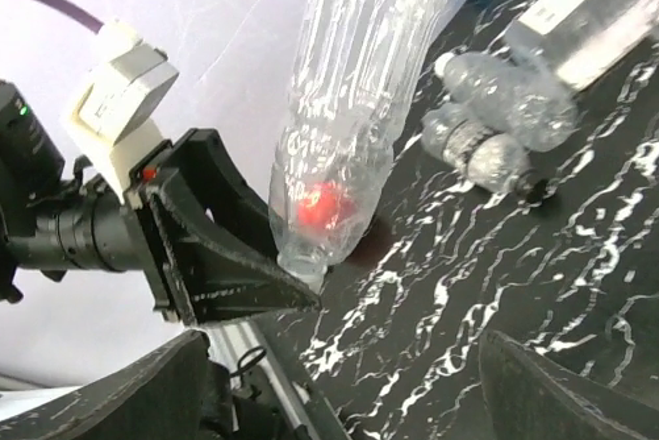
Input: If we moved the bottle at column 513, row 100 instead of the camera, which way sideways would it need to go to be horizontally centred in the photo?
Output: Left.
Input: Is the bottle wider than a width of 4 centimeters?
Output: Yes.
